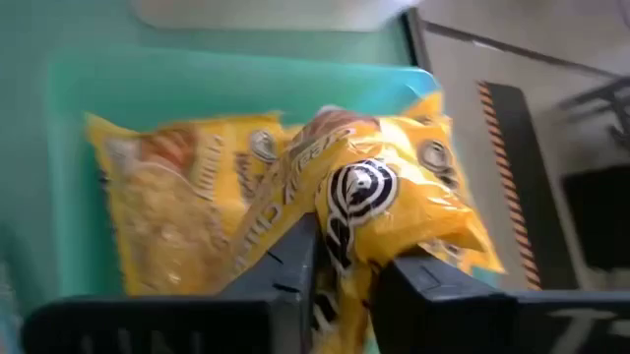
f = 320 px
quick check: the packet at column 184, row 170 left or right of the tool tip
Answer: Left.
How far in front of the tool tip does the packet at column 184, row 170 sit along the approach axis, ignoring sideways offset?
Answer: 7.0 centimetres.
